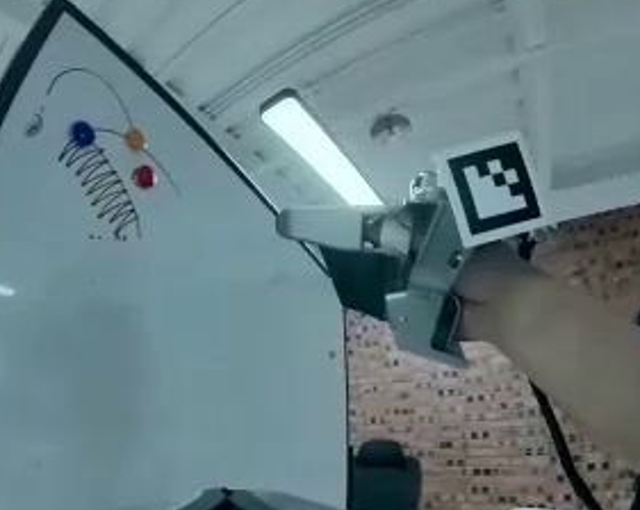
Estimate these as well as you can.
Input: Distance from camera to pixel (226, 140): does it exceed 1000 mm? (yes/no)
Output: yes
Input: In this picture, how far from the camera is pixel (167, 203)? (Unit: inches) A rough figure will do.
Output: 18 in
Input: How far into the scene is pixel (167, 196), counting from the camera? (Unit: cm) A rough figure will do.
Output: 45 cm
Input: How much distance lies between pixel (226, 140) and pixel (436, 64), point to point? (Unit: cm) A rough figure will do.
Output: 125 cm
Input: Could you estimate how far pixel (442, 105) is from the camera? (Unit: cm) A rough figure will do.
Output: 208 cm
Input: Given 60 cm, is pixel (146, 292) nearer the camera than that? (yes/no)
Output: yes
